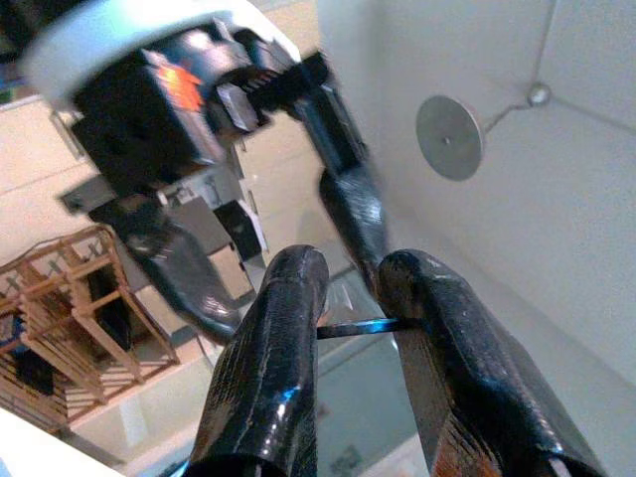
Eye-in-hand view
Q: Is it the case that pixel <50, 88> is closer to the camera than pixel <159, 261>?
A: yep
Q: Does pixel <378, 226> appear closer to the camera than pixel <176, 22> in this picture?
A: nope
Q: Is pixel <67, 63> or pixel <424, 429> the nearer one? Answer in a sentence.
A: When pixel <67, 63> and pixel <424, 429> are compared by distance to the camera, the closer is pixel <424, 429>.
Q: Judging from the image, how far is pixel <67, 63> from pixel <274, 269>? Measure in centimeters. Answer in a sentence.
A: Between pixel <67, 63> and pixel <274, 269>, the distance is 8.6 cm.
Q: depth from camera for pixel <274, 269>
Measure in centimeters. Answer in a sentence.
A: In camera coordinates, pixel <274, 269> has a depth of 8.3 cm.
